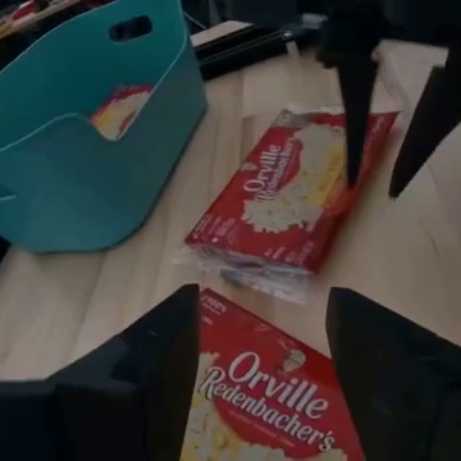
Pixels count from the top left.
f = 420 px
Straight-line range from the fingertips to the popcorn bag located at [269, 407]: 10.2 cm.
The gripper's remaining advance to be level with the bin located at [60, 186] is 18.6 cm.
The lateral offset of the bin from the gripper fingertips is 13.1 cm to the left.
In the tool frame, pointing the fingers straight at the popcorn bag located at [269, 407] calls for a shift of 0.6 cm to the right and 8.5 cm down.
